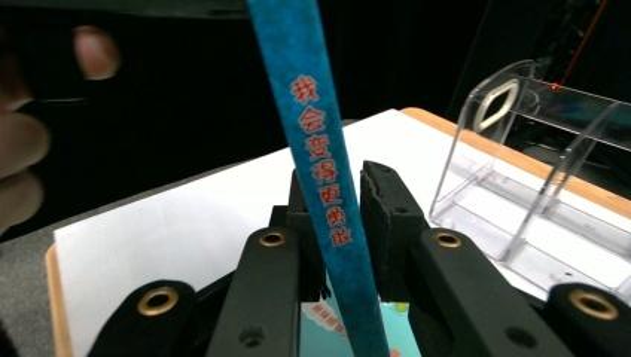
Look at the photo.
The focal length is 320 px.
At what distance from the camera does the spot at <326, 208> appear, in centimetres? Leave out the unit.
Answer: 6.1
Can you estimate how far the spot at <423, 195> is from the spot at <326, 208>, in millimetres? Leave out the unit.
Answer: 341
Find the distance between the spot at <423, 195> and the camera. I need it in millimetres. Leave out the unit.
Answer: 378
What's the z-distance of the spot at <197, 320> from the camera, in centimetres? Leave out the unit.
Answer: 5.8
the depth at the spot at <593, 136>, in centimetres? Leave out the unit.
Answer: 31.1
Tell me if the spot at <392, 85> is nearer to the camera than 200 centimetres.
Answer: Yes.
